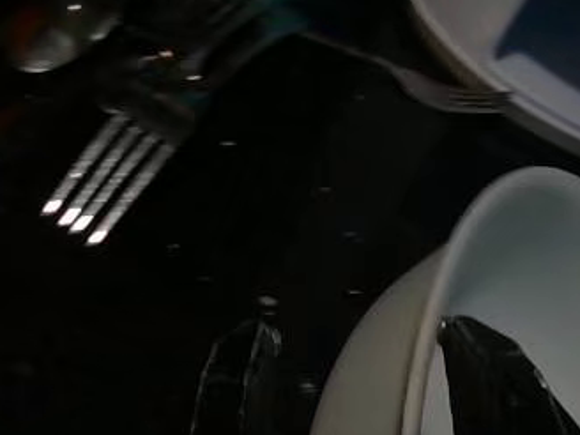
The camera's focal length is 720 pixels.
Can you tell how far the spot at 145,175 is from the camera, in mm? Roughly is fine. Somewhere near 262 mm.
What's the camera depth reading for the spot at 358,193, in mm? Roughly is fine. I'd say 307 mm.
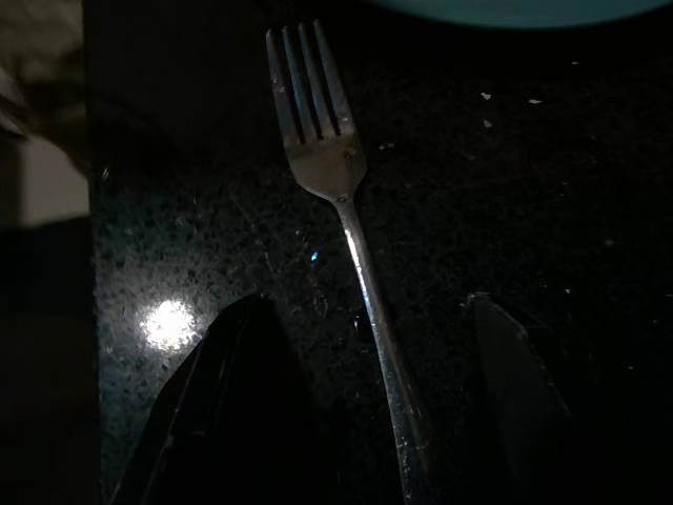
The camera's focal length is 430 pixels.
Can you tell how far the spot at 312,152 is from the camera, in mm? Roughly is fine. Somewhere near 127 mm.
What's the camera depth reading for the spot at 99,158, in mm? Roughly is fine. I'd say 130 mm.
